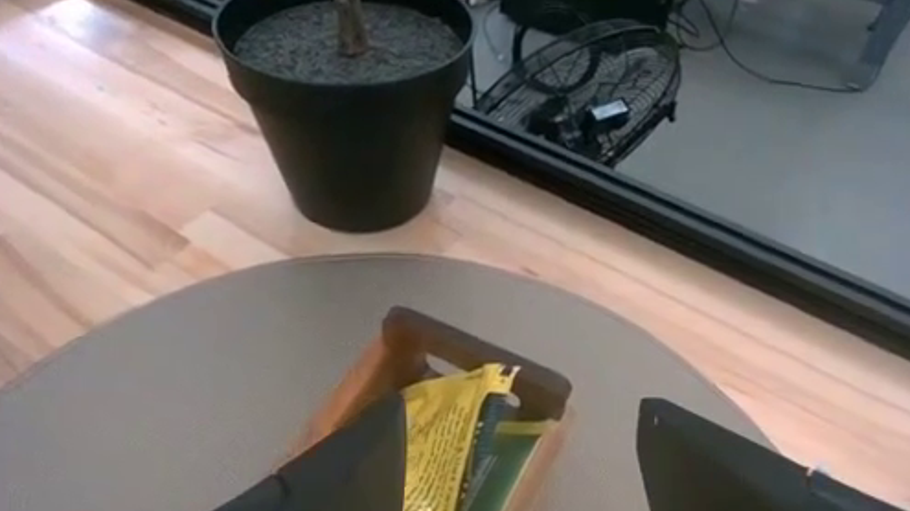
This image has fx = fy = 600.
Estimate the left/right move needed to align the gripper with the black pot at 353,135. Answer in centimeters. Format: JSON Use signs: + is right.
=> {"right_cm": -6.3}
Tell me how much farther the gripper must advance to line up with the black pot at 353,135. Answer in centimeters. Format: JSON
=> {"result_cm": 17.9}
